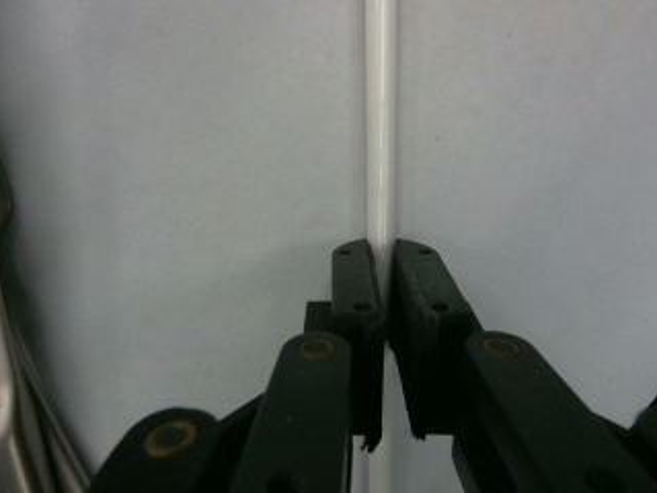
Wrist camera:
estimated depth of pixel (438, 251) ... 11.0cm
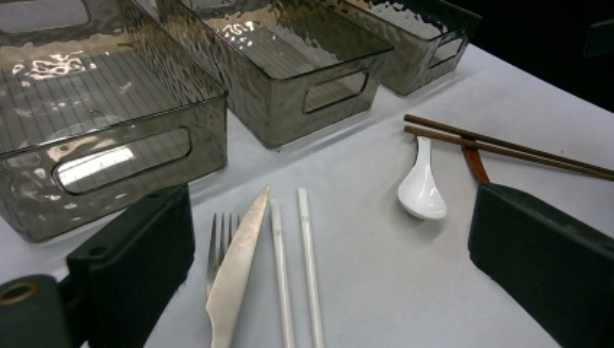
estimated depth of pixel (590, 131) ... 41.7cm
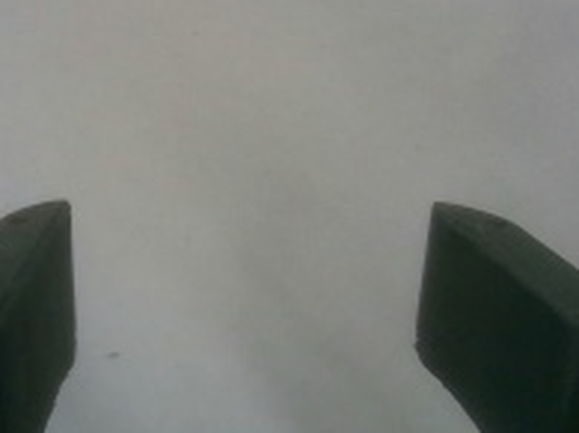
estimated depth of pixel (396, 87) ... 18.6cm
